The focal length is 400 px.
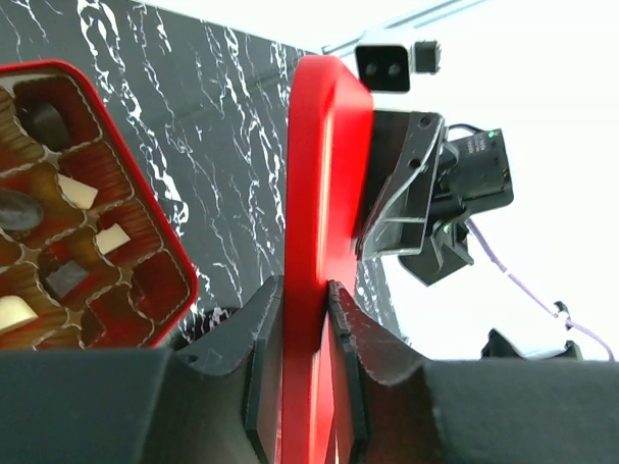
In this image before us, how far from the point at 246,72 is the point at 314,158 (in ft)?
1.546

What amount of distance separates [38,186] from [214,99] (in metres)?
0.265

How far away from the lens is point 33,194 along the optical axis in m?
0.245

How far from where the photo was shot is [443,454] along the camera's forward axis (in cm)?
3.2

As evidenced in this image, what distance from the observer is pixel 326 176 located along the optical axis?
12.6cm

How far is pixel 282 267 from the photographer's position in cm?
53.6

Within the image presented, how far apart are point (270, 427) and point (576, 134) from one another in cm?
87.9

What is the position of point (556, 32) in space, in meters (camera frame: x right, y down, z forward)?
(0.459, -0.372, 0.730)

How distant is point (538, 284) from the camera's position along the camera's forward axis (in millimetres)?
866

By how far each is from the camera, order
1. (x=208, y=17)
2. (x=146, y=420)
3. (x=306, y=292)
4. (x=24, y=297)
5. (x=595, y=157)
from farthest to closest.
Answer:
(x=595, y=157), (x=208, y=17), (x=24, y=297), (x=306, y=292), (x=146, y=420)

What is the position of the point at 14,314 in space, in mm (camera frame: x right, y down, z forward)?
(-161, 45, 215)

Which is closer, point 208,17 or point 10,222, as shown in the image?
point 10,222

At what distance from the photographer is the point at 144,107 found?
369 mm

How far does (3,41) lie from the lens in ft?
0.881

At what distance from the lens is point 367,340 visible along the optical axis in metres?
0.086

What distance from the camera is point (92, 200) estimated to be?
279 mm

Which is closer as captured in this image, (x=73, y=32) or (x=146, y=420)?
(x=146, y=420)

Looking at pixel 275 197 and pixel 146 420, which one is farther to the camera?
pixel 275 197

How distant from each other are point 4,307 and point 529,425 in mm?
261

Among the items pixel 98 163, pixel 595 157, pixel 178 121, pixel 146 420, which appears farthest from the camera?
pixel 595 157

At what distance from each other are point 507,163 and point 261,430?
1.083 feet

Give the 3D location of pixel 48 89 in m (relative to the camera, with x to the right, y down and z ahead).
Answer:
(-0.163, -0.089, 0.247)

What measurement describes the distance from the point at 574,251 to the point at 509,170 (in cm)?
61.5
